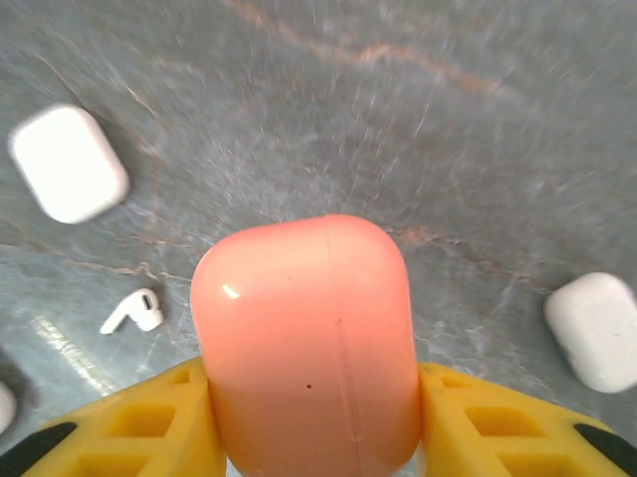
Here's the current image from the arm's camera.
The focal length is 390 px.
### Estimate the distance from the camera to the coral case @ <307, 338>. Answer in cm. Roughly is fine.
7 cm

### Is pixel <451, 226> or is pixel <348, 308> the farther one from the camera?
pixel <451, 226>

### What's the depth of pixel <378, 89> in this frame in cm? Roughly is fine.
23 cm

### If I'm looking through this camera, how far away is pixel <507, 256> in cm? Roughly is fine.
22 cm

